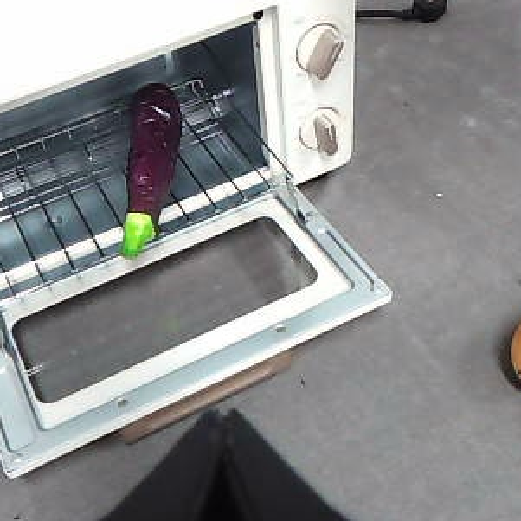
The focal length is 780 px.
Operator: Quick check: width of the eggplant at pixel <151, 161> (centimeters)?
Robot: 3.5 centimeters
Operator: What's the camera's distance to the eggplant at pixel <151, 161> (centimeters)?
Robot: 57.8 centimeters
